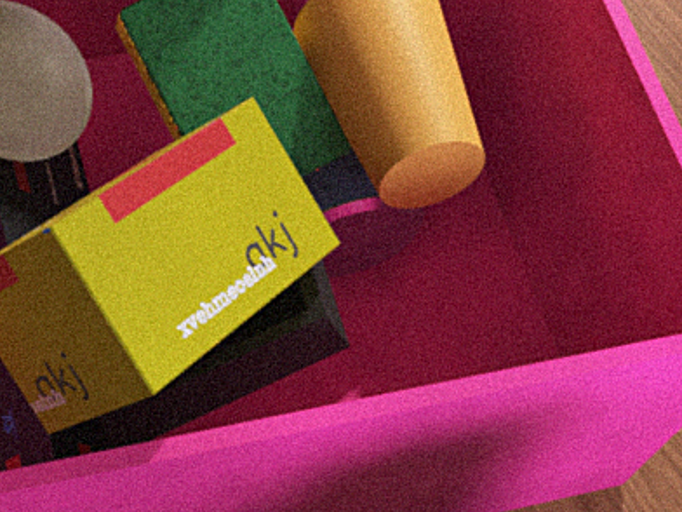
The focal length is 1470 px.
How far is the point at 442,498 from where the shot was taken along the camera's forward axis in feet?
2.166

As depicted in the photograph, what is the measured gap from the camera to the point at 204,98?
65.9cm

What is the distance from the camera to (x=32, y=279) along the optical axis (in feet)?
1.660

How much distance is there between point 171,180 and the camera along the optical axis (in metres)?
0.530

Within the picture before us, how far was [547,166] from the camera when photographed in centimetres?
73.3

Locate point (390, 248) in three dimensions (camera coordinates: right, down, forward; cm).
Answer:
(2.5, -0.4, 73.7)

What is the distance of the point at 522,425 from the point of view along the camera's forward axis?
59.7cm

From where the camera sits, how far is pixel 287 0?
31.45 inches

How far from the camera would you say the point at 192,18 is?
66.0 centimetres

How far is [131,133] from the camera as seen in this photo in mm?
772
